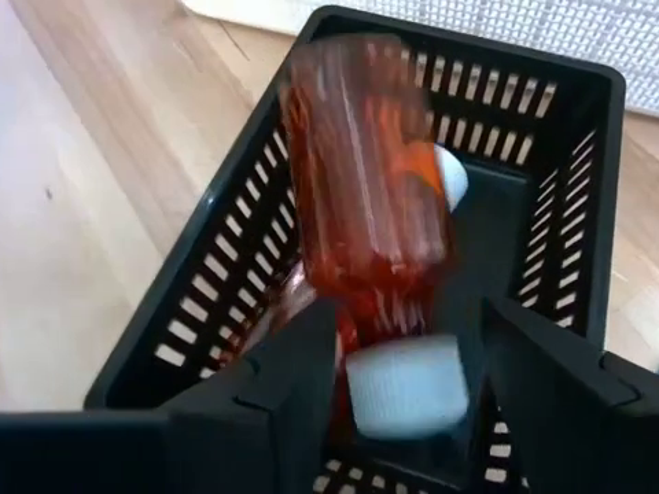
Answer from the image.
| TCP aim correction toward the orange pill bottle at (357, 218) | 1 inch left, 1 inch up |
